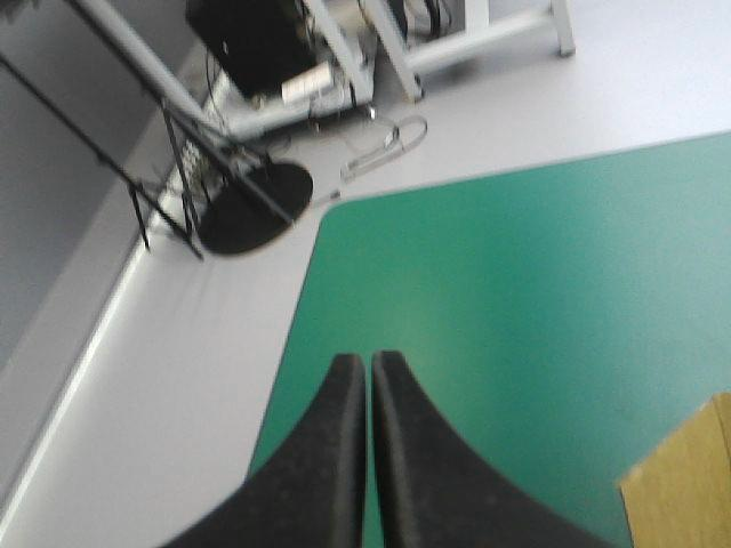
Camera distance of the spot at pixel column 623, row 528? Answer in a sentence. Looking through the camera, the spot at pixel column 623, row 528 is about 376 mm away.
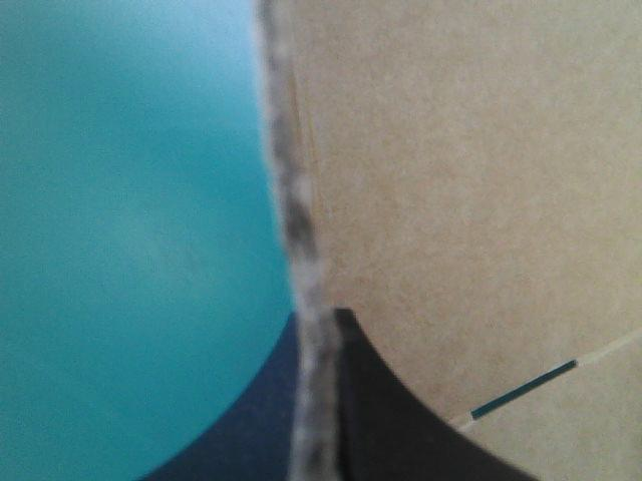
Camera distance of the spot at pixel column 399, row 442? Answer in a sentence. Looking through the camera, the spot at pixel column 399, row 442 is about 66 mm away.
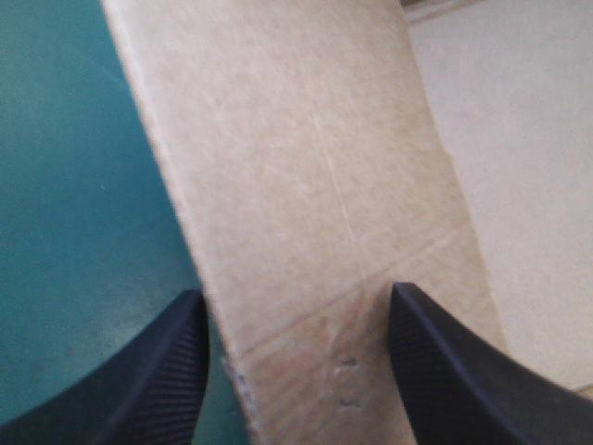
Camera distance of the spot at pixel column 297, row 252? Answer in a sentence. Looking through the camera, the spot at pixel column 297, row 252 is about 109 mm away.
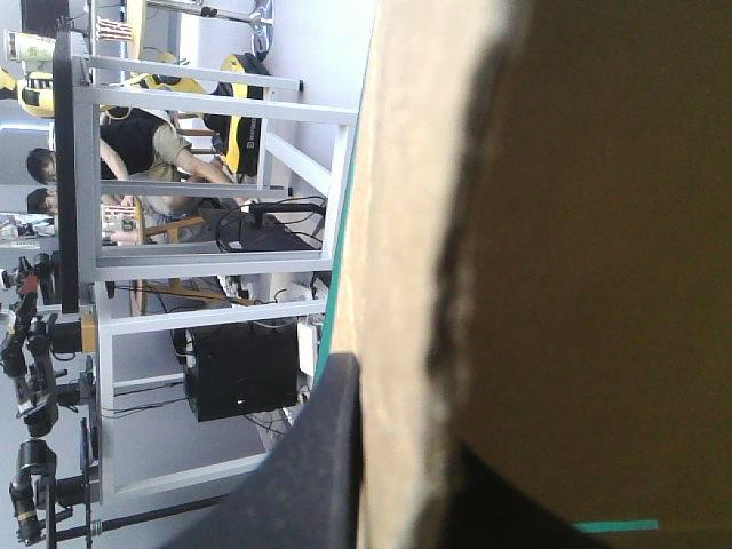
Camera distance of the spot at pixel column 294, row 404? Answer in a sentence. Looking through the camera, the spot at pixel column 294, row 404 is about 2945 mm away.
